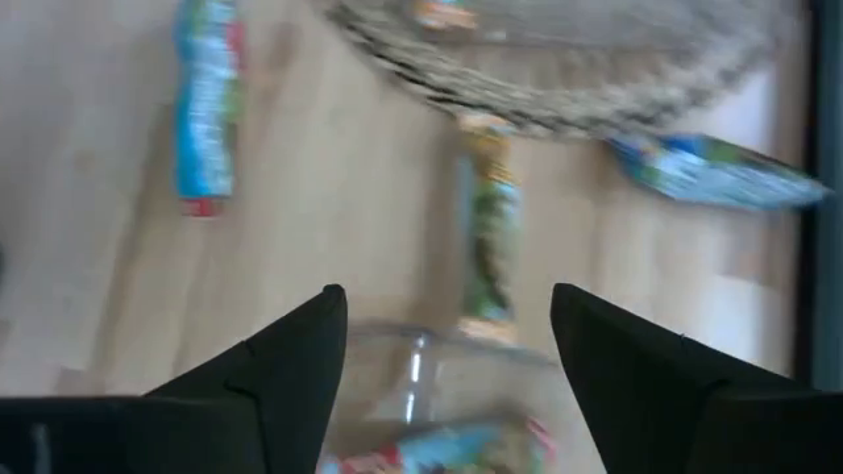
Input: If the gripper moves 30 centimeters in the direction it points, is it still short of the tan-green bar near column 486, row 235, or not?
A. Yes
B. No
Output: B.
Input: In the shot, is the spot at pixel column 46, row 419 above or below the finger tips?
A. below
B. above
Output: A.
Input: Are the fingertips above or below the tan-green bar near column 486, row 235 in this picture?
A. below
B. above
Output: A.
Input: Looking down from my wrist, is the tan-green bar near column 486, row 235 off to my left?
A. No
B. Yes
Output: A.
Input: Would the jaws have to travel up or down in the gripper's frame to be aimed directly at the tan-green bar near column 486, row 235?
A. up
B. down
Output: B.
